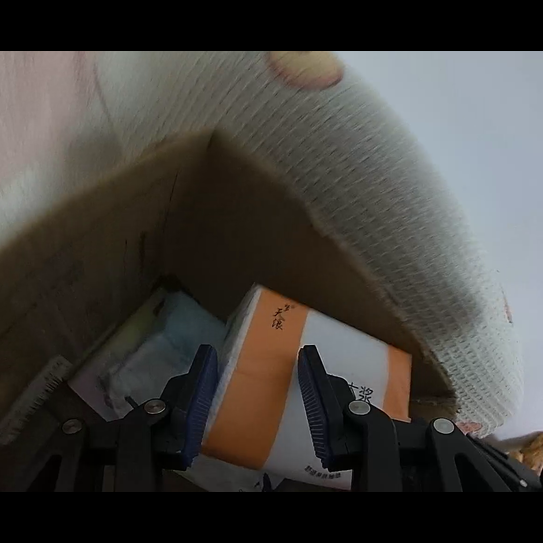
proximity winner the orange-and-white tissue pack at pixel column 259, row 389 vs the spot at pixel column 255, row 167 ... The orange-and-white tissue pack at pixel column 259, row 389
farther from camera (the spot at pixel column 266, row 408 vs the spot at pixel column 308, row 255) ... The spot at pixel column 308, row 255
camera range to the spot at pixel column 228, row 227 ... 19 centimetres
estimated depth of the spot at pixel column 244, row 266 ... 21 centimetres
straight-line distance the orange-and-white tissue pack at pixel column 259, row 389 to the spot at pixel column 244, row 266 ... 10 centimetres
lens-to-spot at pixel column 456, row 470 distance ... 5 centimetres
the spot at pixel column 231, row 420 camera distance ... 11 centimetres
